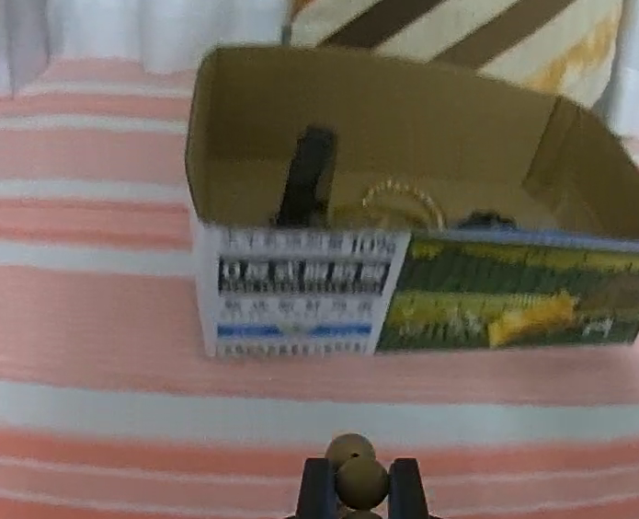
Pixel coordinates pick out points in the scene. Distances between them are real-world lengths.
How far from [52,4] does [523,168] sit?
0.521 m

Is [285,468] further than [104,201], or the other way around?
[104,201]

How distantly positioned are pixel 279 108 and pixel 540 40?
31.9cm

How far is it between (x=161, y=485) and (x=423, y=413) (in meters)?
0.126

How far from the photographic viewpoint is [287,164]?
0.411 metres

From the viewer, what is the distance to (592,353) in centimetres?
31.1

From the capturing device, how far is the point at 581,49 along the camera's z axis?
0.545m

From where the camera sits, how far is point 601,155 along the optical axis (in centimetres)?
37.7

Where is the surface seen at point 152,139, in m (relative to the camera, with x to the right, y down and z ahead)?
(-0.135, -0.099, 0.441)

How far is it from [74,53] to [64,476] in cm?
52.1

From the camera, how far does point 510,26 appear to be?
52.5 cm

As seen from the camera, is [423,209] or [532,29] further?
[532,29]

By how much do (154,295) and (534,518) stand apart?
0.732ft

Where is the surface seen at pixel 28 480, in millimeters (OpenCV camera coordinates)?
(-123, 88, 202)

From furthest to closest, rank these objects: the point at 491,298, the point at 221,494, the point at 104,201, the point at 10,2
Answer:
the point at 10,2
the point at 104,201
the point at 491,298
the point at 221,494

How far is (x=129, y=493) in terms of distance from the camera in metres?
0.207

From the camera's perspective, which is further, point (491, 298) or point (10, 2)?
point (10, 2)

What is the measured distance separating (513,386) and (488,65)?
0.382 meters

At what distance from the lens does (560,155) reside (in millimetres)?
427

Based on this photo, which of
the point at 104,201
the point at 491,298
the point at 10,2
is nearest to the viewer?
the point at 491,298

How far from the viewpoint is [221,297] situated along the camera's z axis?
0.246 metres

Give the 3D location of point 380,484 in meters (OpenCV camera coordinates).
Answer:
(0.012, 0.046, 0.111)

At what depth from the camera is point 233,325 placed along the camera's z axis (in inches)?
10.14
